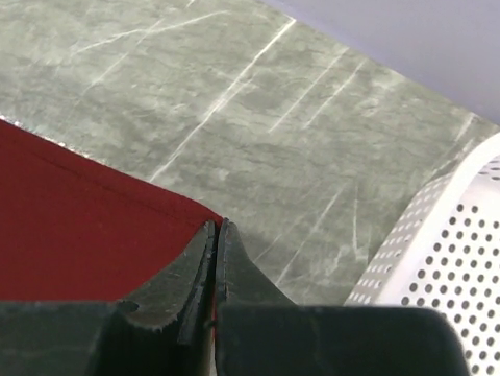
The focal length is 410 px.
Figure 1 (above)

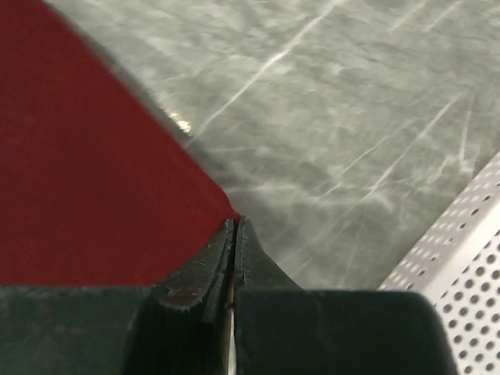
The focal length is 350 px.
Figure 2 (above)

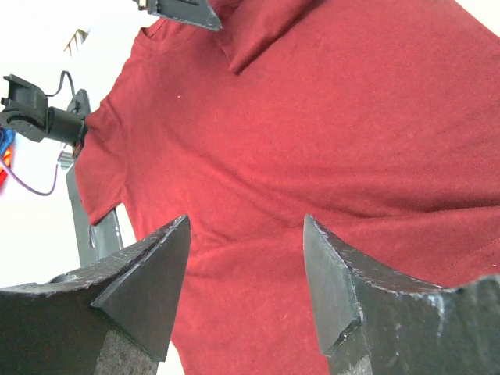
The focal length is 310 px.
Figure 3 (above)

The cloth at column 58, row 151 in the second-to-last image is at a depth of 25.0 centimetres.
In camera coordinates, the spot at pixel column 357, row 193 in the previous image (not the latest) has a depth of 25.2 centimetres.
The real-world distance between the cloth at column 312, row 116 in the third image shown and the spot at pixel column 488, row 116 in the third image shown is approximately 14.8 centimetres.
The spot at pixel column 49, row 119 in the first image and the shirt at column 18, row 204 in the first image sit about 6.2 centimetres from each other.
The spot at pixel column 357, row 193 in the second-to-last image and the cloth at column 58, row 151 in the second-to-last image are 22.0 centimetres apart.
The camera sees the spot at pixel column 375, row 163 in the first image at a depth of 31.7 centimetres.
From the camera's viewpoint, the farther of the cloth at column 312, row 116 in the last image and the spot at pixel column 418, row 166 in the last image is the cloth at column 312, row 116 in the last image.
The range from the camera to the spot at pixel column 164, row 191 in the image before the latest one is 25.2 centimetres.
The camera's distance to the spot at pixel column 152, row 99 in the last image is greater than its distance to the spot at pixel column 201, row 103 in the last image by 7.2 centimetres.
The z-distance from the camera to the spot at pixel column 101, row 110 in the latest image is 58.3 centimetres.
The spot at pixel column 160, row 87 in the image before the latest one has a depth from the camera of 24.7 centimetres.
